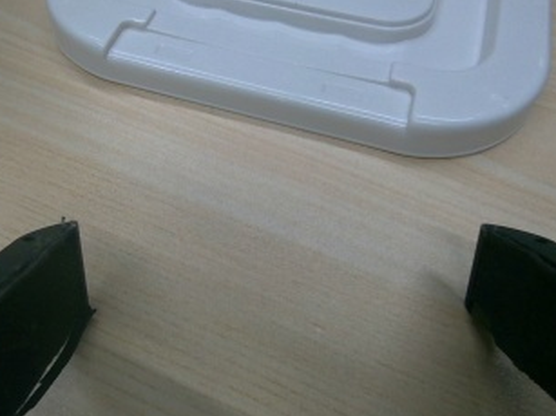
The white lid @ [310, 55]: less than 2.9in from camera? Answer yes or no. -> no
The point at [140, 56]: less than 6in from camera? Answer yes or no. -> yes
Depth estimate for the point at [383, 58], please. Give it in inches. Digits only. -> 5
